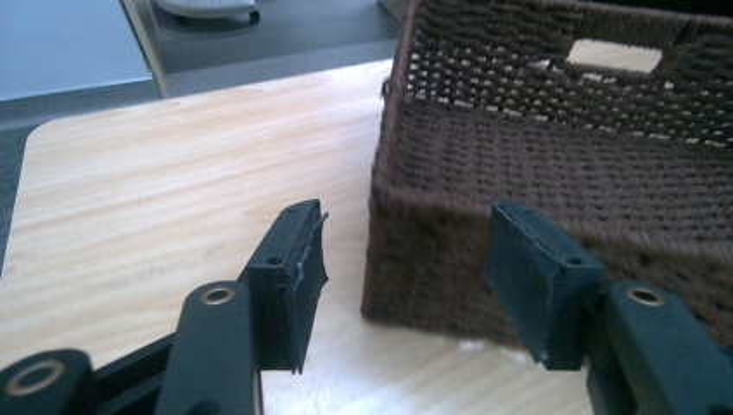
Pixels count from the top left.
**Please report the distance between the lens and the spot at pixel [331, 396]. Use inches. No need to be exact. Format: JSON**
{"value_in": 8}

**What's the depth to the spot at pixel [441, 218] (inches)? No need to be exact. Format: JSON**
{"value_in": 7}

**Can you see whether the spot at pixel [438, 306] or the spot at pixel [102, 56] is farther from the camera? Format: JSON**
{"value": "spot at pixel [102, 56]"}

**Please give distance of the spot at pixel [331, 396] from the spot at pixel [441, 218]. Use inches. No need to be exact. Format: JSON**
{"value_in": 5}

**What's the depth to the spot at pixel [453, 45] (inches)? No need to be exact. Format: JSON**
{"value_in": 14}

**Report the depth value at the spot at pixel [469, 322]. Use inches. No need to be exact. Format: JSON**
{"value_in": 9}

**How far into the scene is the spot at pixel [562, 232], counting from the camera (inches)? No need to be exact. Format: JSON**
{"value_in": 3}

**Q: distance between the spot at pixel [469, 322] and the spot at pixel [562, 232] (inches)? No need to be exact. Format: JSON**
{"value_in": 6}

